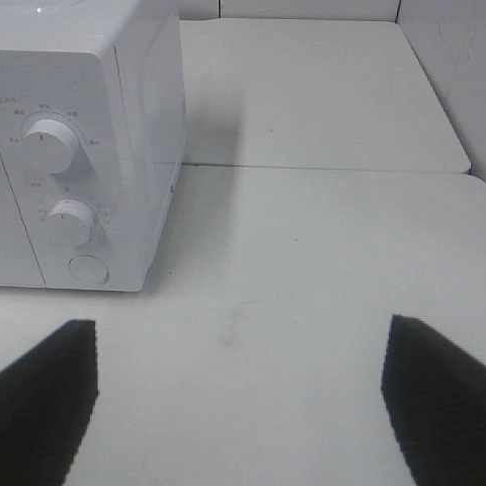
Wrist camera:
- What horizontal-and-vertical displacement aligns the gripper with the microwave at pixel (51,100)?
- Needs 129mm to the left and 25mm up to point at the microwave.
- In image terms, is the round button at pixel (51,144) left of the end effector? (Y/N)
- Y
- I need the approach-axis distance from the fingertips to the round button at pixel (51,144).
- 262mm forward.
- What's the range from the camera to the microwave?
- The microwave sits about 360mm away.
